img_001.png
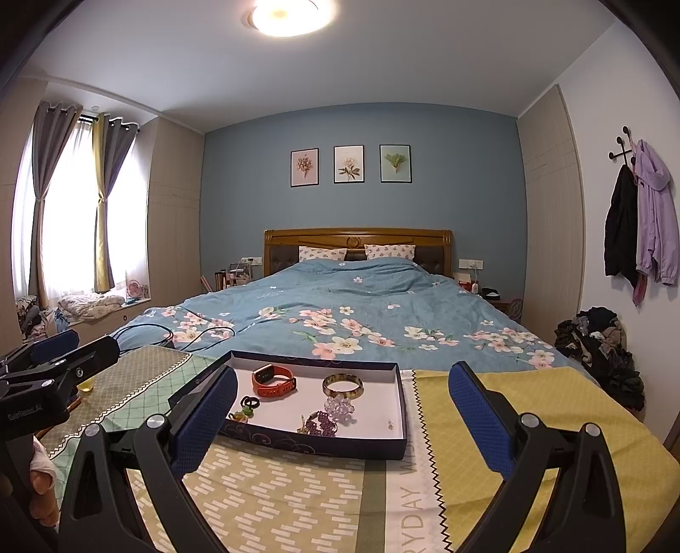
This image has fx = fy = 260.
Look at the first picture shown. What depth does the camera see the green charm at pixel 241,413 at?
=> 0.30 metres.
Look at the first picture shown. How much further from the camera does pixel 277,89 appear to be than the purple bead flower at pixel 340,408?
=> 1.53 metres.
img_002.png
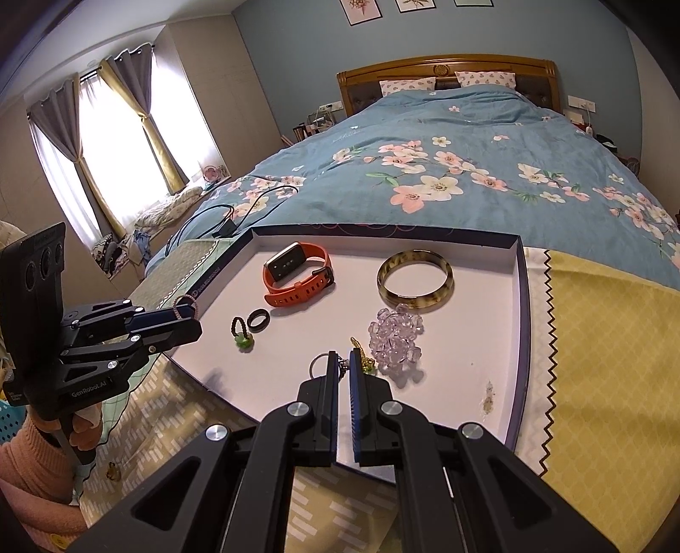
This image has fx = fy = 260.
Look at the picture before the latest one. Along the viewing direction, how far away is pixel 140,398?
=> 0.30 metres.
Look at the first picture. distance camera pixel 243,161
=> 2.52 metres.
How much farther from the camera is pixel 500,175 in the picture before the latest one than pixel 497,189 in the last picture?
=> 1.65 metres.
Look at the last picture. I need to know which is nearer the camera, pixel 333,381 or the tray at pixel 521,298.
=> Pixel 333,381.
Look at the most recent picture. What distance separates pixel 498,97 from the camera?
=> 1.04 metres.
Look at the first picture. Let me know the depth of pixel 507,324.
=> 0.92 metres.
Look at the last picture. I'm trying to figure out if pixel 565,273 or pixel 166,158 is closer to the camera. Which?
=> Pixel 565,273.
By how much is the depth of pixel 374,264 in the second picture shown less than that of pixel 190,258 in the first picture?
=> 2.40 metres.
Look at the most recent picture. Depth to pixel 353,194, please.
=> 0.48 metres.
